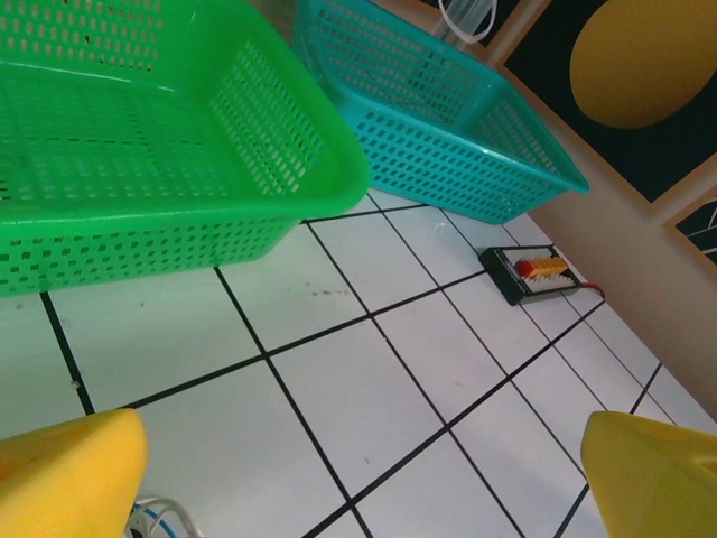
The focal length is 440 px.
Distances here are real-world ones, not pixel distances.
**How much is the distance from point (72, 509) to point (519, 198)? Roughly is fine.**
0.52 meters

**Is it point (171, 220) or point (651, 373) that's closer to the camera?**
point (171, 220)

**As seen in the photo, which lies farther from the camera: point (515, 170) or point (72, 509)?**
point (515, 170)

